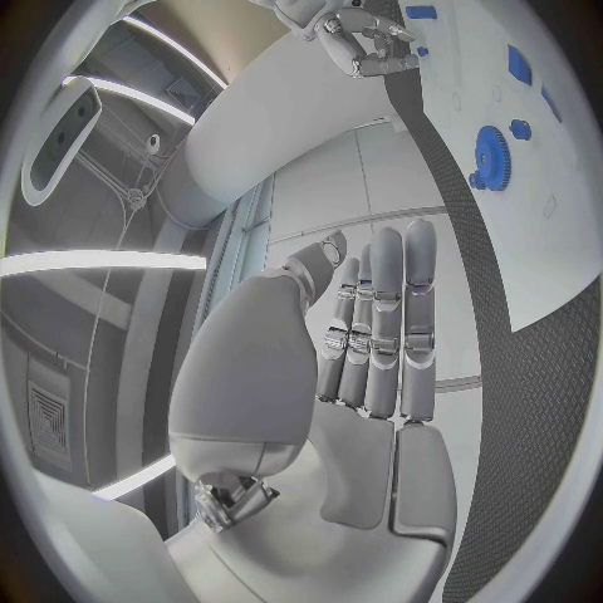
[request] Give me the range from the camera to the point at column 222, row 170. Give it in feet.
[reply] 4
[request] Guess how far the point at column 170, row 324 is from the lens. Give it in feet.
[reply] 5
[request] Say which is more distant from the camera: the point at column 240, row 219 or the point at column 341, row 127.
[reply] point at column 240, row 219
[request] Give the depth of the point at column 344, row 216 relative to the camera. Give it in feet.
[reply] 4
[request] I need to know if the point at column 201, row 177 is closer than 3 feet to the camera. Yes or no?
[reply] No.
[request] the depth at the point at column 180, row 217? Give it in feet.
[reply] 5
